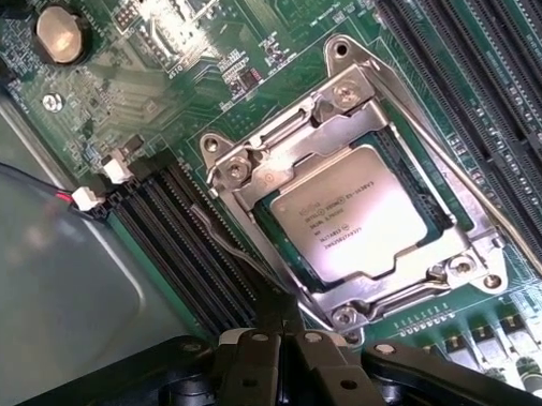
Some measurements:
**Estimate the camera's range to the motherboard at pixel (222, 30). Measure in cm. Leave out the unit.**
14.2

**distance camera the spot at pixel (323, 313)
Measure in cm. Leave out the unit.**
16.7

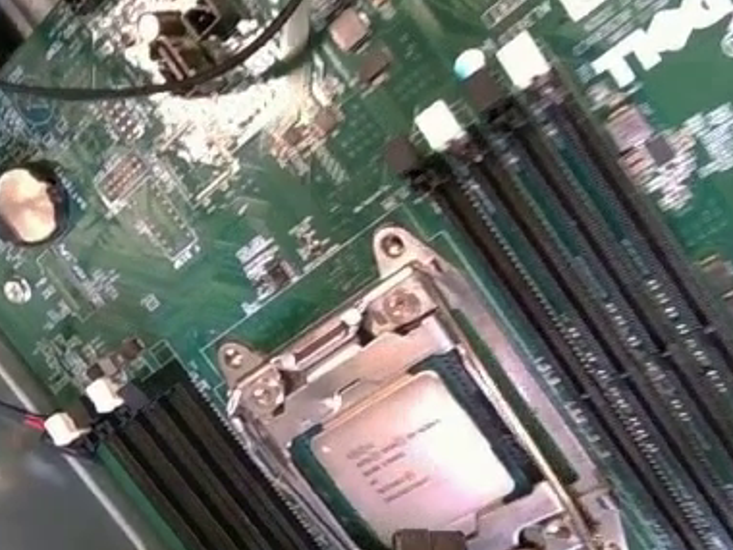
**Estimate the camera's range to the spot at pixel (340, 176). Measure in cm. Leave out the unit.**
18.5

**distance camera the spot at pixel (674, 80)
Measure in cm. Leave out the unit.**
15.8

